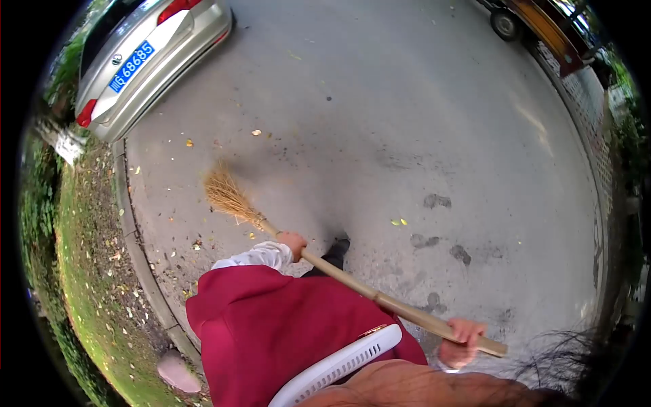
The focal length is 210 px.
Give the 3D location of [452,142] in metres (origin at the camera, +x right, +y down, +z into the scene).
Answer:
(0.850, -0.476, 1.319)

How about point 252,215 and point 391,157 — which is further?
point 391,157

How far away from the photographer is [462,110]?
1.270 metres

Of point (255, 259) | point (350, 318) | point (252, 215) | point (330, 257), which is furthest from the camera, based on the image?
point (330, 257)

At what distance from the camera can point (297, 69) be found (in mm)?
1353

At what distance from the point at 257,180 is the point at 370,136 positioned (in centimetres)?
83.0

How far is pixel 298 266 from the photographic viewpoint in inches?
54.19

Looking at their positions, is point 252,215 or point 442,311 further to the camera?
point 442,311

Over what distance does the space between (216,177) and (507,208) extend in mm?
2258

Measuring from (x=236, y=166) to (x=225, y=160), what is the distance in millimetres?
111

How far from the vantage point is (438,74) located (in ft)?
3.922

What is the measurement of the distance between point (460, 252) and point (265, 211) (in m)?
1.400

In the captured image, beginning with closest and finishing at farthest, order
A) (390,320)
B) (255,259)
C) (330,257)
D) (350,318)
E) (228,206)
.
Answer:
1. (350,318)
2. (390,320)
3. (255,259)
4. (228,206)
5. (330,257)

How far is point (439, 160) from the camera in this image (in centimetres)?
134.2

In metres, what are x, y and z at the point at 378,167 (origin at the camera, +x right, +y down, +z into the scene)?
(0.279, -0.268, 1.359)

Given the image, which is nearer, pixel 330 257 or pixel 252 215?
pixel 252 215

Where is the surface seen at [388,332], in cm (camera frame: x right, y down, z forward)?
(5.7, 13.7, 19.4)

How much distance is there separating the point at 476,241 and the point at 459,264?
9.03 inches

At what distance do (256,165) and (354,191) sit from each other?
2.332 feet

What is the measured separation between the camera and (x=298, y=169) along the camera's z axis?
1376mm

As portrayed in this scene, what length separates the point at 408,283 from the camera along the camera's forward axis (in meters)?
1.301

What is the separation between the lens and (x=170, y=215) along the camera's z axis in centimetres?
142.0

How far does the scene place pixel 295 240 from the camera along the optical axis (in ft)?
2.009
